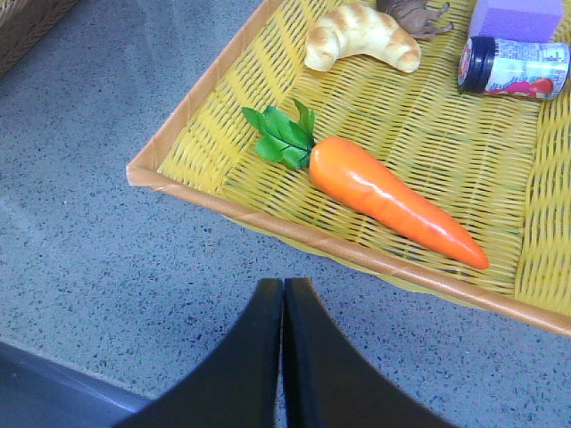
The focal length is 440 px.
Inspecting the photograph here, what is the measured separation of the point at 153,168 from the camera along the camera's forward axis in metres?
0.27

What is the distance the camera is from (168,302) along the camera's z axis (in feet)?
0.99

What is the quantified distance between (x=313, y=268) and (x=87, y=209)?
0.588ft

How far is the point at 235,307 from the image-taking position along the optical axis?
0.970ft

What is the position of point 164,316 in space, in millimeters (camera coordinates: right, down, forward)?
(-79, 75, 296)

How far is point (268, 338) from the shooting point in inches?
3.26

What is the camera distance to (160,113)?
39.8cm

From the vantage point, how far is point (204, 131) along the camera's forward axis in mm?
307

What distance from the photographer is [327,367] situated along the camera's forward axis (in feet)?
0.24

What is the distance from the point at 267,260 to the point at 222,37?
0.26m

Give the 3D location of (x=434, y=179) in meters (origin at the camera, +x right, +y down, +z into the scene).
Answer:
(0.119, -0.019, 0.344)

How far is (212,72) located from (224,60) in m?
0.02

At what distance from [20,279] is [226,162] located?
166 mm

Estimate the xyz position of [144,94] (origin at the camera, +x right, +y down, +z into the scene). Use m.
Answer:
(-0.129, -0.102, 0.411)

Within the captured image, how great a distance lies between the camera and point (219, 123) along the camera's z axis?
12.53 inches

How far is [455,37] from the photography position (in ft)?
1.43

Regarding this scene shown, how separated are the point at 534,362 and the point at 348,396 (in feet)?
0.88

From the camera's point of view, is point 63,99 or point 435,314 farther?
point 63,99

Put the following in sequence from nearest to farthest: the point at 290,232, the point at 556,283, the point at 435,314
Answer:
the point at 290,232 < the point at 556,283 < the point at 435,314

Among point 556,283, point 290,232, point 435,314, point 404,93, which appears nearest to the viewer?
point 290,232

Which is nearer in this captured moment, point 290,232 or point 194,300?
point 290,232

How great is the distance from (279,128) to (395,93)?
132mm

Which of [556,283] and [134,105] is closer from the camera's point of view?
[556,283]
